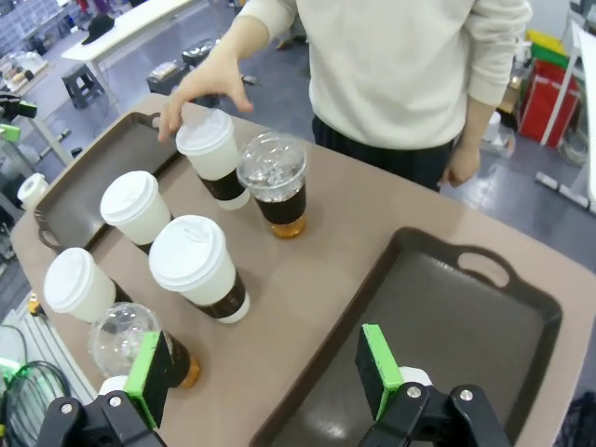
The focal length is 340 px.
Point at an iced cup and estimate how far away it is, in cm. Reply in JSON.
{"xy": [272, 167], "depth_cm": 39.6}
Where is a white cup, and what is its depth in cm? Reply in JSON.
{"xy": [133, 207], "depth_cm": 39.7}
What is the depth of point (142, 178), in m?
0.42
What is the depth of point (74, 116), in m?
2.73
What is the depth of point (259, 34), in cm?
51.2
